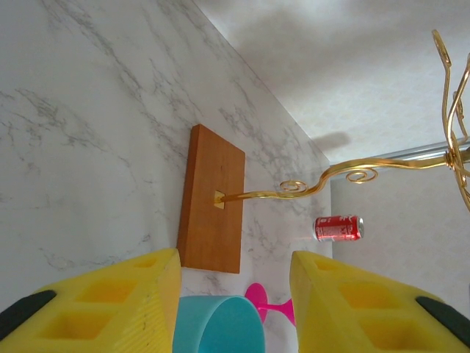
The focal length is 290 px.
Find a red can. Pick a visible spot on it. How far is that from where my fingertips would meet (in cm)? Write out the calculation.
Where the fingertips would meet: at (236, 265), depth ≈ 9.5 cm
Red can: at (335, 228), depth ≈ 72.3 cm
Forward = object depth - fingertip depth = 72.3 - 9.5 = 62.8 cm
Right of the fingertips ≈ 25.4 cm
Down from the fingertips ≈ 10.4 cm
Total distance = √(forward² + right² + down²) = √(62.8² + 25.4² + 10.4²) = 68.5 cm
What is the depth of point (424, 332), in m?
0.05
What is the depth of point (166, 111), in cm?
42.0
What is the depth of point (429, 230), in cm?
76.8
